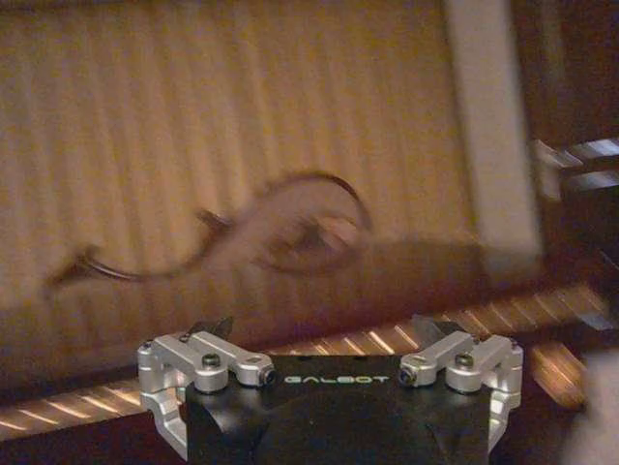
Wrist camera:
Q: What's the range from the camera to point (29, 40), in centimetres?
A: 211.1 cm, roughly.
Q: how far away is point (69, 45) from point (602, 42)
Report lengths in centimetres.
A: Just about 265.4 cm.
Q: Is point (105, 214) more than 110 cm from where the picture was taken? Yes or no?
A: Yes.
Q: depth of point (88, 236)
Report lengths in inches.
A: 86.2 in.
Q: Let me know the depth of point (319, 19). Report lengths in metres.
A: The camera is 2.383 m from point (319, 19).
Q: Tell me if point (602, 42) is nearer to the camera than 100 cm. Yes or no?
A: No.
